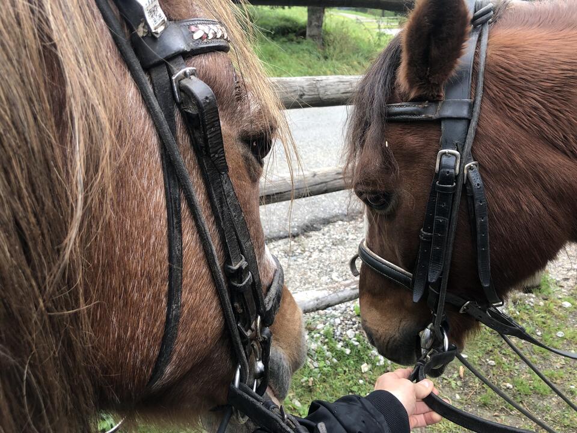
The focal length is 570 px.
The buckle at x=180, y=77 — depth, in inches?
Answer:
24.4 in
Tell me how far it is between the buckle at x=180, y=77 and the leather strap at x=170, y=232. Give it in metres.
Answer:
0.170 m
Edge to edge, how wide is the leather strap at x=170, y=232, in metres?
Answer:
0.013 m
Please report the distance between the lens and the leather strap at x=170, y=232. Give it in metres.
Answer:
0.625 m
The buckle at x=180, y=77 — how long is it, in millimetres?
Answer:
38 mm
